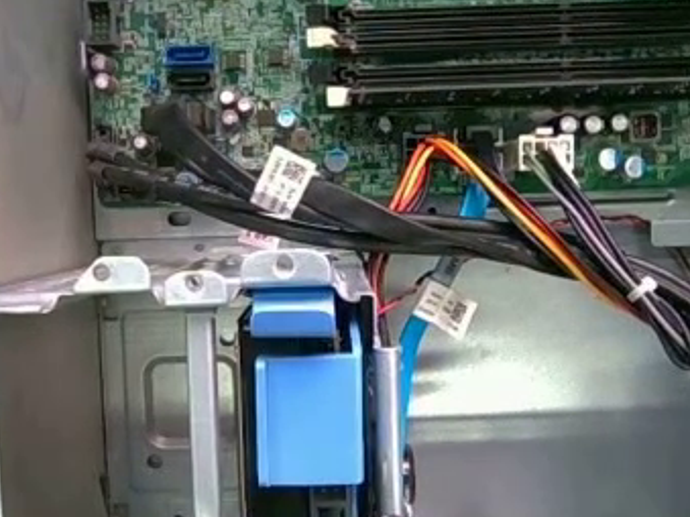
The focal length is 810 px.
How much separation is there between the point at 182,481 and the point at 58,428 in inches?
2.98

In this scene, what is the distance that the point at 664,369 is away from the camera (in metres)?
0.319

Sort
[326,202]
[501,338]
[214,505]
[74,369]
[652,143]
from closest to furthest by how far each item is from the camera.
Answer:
1. [214,505]
2. [326,202]
3. [74,369]
4. [652,143]
5. [501,338]

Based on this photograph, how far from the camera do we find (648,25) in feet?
0.944

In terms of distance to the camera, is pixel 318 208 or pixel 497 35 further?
pixel 497 35

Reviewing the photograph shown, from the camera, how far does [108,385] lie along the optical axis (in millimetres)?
309

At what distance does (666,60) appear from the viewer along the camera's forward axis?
28.7cm

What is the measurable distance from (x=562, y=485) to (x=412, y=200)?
0.454 ft

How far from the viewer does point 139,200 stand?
29.2cm

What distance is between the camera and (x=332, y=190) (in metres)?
0.228

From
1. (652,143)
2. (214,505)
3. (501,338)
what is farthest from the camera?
(501,338)

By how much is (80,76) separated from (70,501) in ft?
0.480

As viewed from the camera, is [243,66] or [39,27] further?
[243,66]

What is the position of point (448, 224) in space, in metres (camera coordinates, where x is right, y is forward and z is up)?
(0.031, 0.244, 0.010)

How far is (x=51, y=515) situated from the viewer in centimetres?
23.6

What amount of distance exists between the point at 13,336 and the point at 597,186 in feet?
0.674

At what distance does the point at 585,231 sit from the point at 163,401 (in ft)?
0.557

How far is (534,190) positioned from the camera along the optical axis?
11.50 inches

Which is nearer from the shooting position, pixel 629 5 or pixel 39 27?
pixel 39 27

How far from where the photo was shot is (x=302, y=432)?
0.159 metres

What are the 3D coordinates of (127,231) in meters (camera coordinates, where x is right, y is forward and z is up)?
(-0.083, 0.302, 0.010)

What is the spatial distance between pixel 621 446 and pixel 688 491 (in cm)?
3.2

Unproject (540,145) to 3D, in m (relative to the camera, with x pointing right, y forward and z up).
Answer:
(0.066, 0.276, 0.038)
